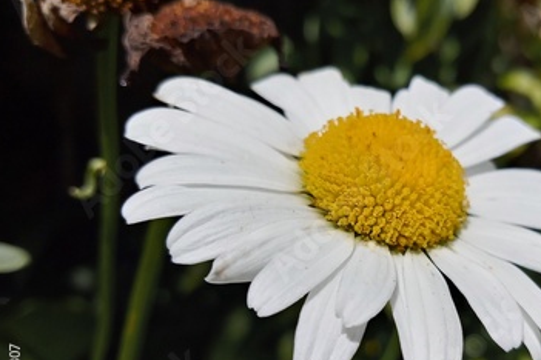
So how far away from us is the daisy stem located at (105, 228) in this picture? The z-distance from the camera to the daisy stem located at (105, 228) is 20.0 centimetres.
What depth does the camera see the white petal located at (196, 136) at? The z-distance from the camera to the white petal located at (196, 136) is 18.6 centimetres.
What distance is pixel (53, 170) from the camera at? From the lens, pixel (53, 170) is about 28.6 centimetres away.
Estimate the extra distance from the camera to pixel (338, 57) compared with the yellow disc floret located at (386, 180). Along the optical axis, pixel (338, 57) is offset behind the yellow disc floret located at (386, 180) by 8.5 centimetres.
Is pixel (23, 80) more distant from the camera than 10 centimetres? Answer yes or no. Yes.
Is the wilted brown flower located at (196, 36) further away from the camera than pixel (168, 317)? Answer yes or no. No.
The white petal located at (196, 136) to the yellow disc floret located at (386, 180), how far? Straight-line distance, the white petal located at (196, 136) to the yellow disc floret located at (386, 180): 2.7 centimetres.
